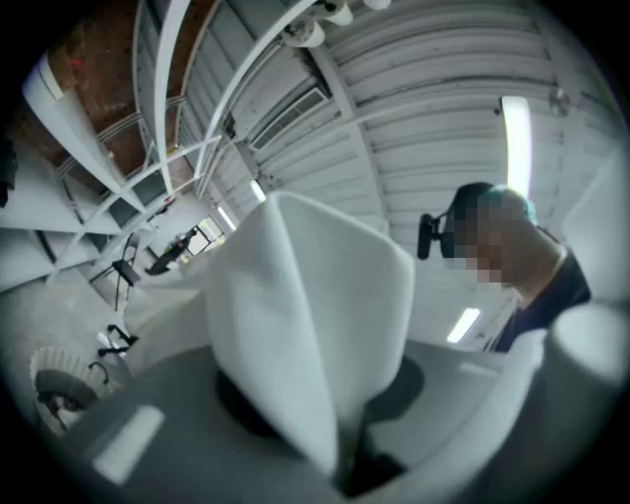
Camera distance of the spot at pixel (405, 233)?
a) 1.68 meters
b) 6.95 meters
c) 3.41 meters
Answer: a
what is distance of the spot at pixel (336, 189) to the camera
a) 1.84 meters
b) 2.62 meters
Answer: a
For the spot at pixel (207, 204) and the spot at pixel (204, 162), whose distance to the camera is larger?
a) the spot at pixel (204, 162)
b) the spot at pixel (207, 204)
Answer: b
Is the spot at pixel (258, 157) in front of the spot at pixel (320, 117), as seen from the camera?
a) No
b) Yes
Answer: a
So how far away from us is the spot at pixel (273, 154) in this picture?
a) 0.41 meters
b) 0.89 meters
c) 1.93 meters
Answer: c
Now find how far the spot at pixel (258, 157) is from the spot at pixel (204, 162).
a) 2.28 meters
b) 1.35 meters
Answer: b
